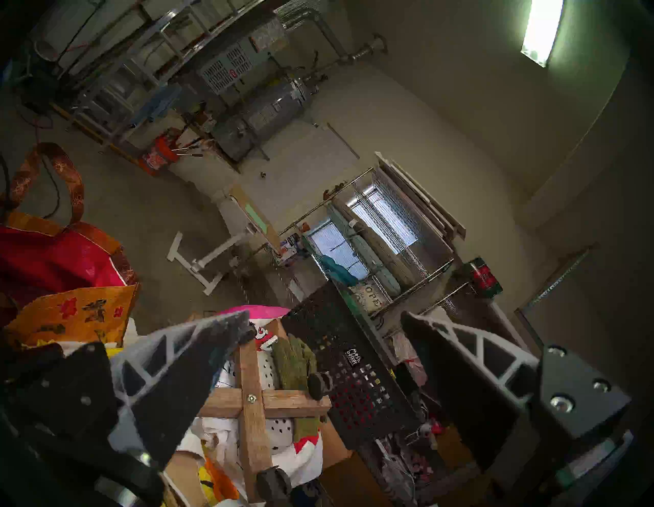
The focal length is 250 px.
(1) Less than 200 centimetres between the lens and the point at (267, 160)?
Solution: no
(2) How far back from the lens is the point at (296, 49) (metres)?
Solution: about 3.046 metres
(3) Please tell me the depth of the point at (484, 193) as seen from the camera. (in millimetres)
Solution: about 2504 millimetres
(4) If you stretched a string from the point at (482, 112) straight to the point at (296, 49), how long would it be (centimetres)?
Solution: about 247.6 centimetres
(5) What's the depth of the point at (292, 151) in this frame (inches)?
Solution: about 136.2 inches
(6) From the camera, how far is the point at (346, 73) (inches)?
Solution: about 139.0 inches
